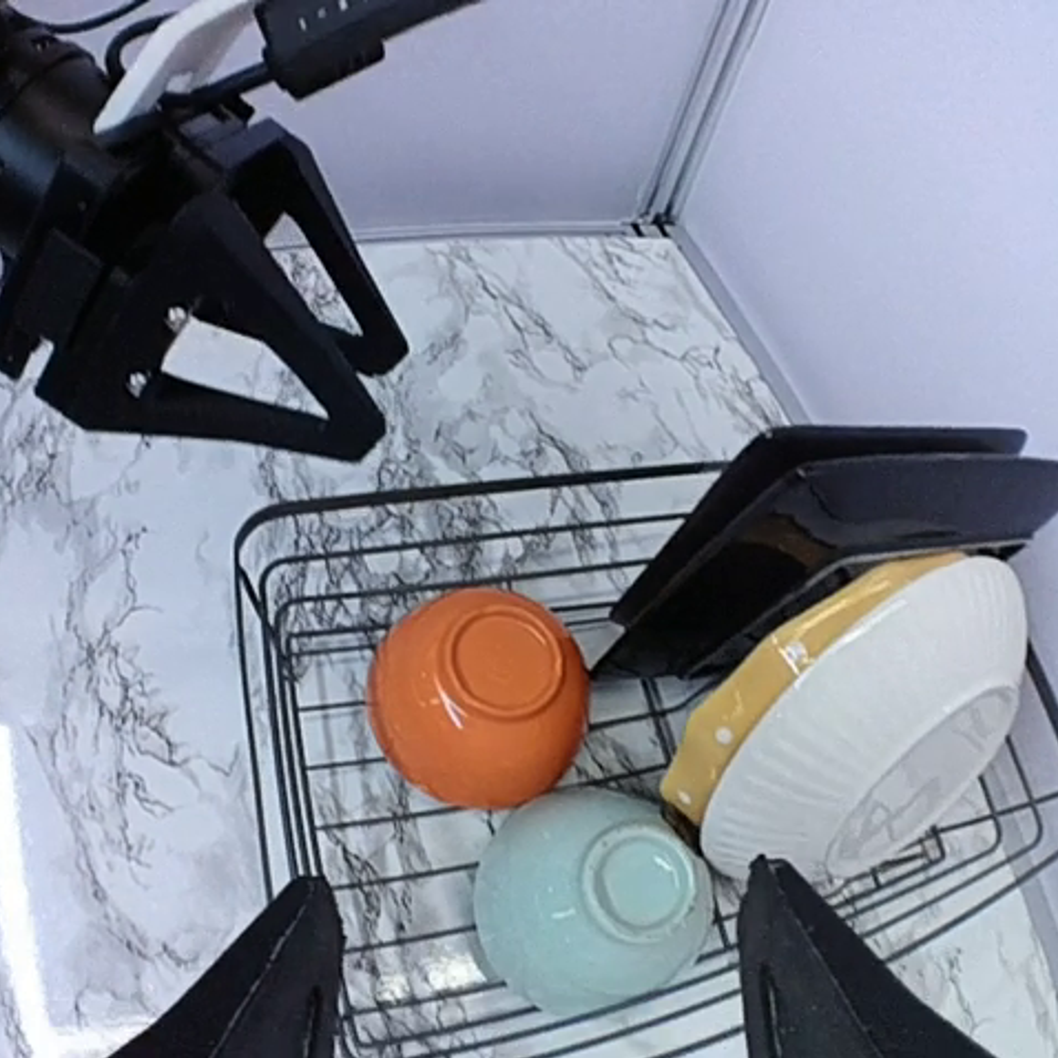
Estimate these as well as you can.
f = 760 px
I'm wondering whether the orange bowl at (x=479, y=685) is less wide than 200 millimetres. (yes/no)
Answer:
yes
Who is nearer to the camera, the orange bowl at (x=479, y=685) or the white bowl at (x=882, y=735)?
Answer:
the white bowl
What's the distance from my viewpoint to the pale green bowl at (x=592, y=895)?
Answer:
around 286 millimetres
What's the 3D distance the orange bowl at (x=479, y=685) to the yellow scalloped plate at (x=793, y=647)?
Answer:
around 139 millimetres
